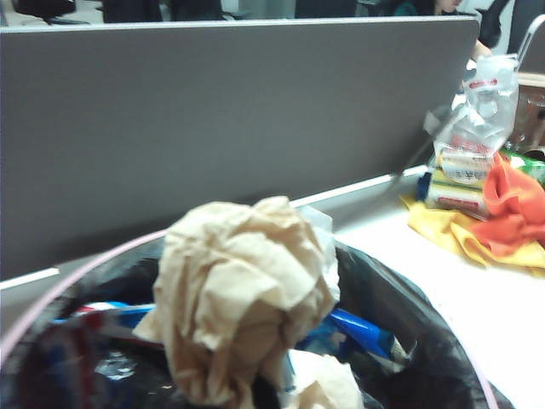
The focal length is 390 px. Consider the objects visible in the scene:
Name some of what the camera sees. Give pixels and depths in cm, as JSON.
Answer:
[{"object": "orange cloth", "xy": [510, 204], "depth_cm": 68.3}, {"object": "black liner", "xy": [400, 324], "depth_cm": 24.4}]

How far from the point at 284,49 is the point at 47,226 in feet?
1.309

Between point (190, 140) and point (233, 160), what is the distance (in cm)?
8.3

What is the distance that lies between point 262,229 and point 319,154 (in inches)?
23.98

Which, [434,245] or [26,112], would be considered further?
[434,245]

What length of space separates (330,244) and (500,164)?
0.562 m

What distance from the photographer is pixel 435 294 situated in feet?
1.990

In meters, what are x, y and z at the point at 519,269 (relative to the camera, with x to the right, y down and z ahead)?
(0.413, 0.110, 0.669)

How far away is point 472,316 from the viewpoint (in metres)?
0.574

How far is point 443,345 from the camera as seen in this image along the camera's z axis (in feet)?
0.732

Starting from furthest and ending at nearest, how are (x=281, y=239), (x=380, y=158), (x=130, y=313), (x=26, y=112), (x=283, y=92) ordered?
(x=380, y=158)
(x=283, y=92)
(x=26, y=112)
(x=130, y=313)
(x=281, y=239)

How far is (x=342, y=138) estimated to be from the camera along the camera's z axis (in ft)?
2.334

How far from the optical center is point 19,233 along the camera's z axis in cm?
49.3

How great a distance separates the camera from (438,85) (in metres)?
0.775

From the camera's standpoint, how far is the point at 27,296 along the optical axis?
0.537 m

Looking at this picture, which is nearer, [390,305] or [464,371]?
[464,371]

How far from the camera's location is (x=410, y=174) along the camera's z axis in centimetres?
88.5

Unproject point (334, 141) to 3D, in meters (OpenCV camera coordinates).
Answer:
(0.099, -0.116, 0.703)
